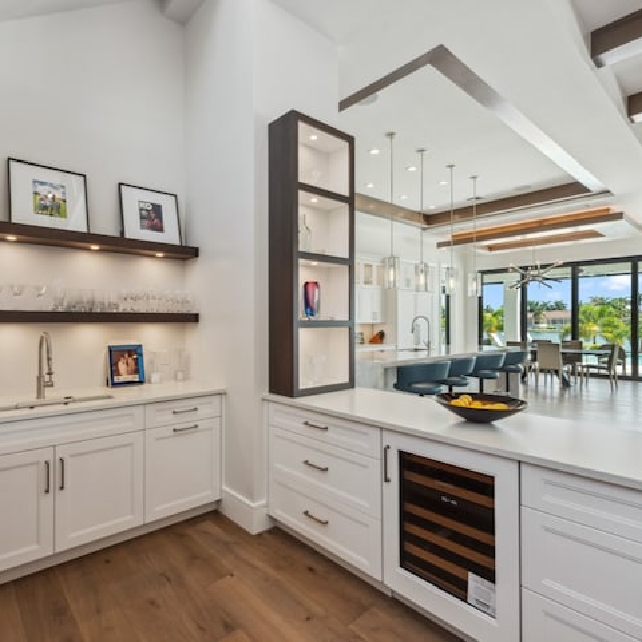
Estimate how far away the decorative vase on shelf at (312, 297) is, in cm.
266.8
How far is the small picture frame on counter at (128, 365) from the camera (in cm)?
291.4
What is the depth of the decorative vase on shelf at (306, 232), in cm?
262.9
